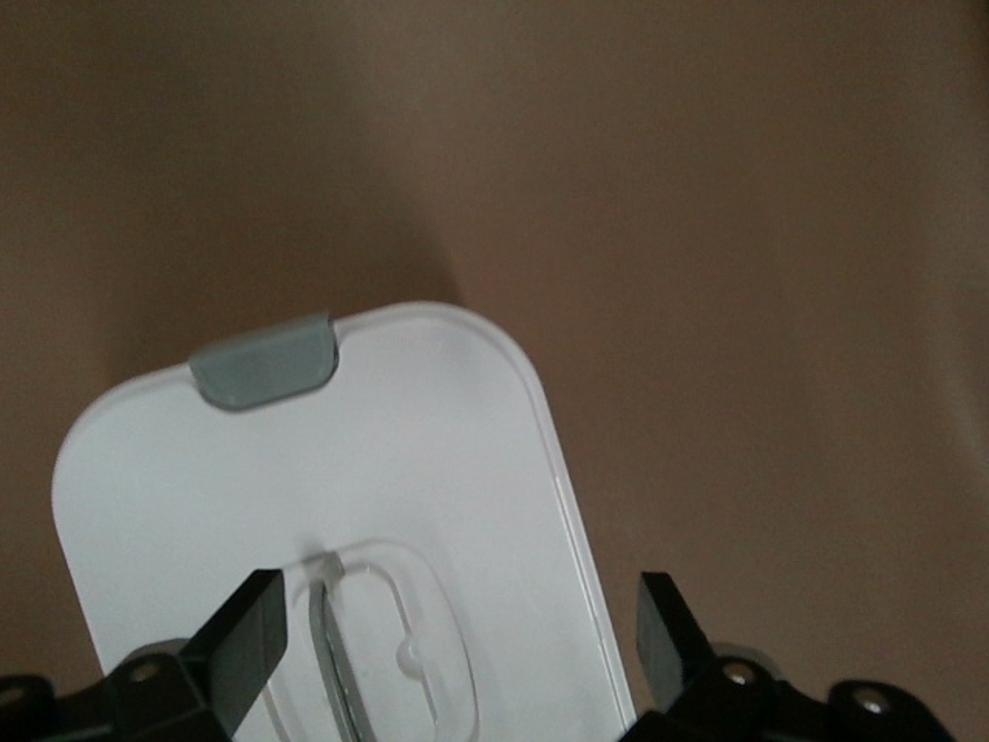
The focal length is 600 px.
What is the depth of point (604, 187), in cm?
42.8
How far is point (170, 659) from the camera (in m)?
0.110
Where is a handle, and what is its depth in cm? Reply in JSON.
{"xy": [430, 656], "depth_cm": 28.1}
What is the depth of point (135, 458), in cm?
26.5
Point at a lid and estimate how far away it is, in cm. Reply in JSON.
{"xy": [404, 486], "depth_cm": 27.5}
